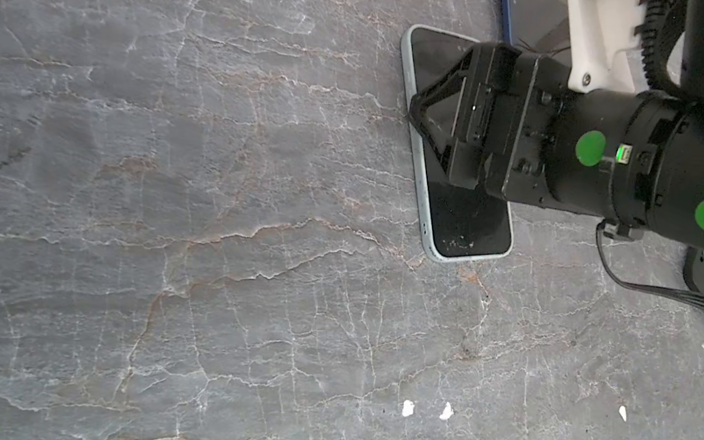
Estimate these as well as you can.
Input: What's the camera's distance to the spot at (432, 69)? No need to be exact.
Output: 31 cm
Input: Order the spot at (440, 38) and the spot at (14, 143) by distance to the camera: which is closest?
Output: The spot at (14, 143)
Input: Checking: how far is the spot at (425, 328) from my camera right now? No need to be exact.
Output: 28 cm
